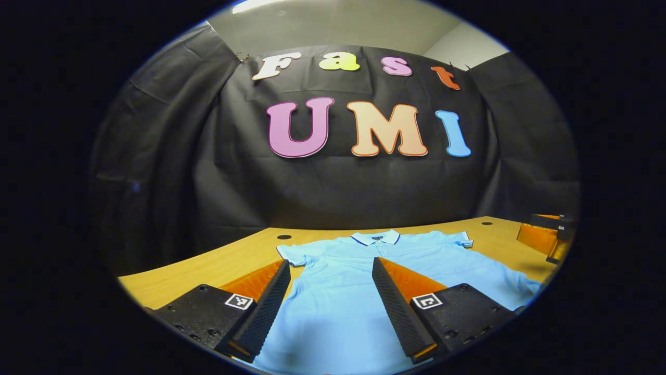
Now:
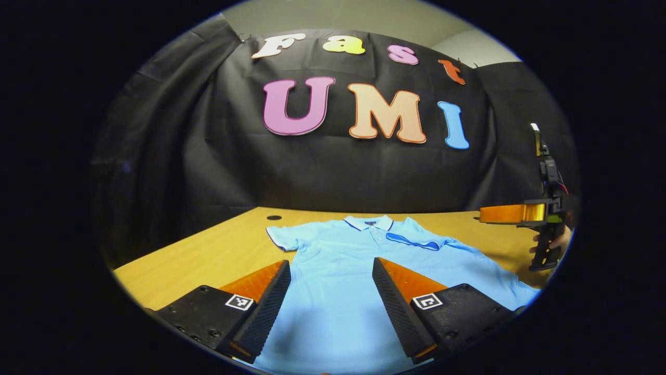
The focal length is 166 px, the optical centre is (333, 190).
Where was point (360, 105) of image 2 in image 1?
[360, 123]
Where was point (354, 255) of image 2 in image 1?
[360, 268]
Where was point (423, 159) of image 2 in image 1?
[426, 171]
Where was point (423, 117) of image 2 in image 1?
[422, 129]
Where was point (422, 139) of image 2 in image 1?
[424, 152]
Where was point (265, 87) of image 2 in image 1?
[268, 111]
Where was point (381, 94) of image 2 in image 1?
[379, 109]
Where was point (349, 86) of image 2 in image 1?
[348, 105]
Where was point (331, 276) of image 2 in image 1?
[337, 288]
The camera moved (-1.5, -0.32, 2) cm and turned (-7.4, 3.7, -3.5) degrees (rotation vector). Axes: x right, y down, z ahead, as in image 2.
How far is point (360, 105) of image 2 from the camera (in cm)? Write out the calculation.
Same point in image 1: (360, 123)
Lens distortion: too large to triangulate
Estimated depth ~ 58.3 cm
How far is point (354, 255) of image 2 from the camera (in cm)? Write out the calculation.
Same point in image 1: (360, 268)
Lens distortion: too large to triangulate
Estimated depth ~ 28.5 cm
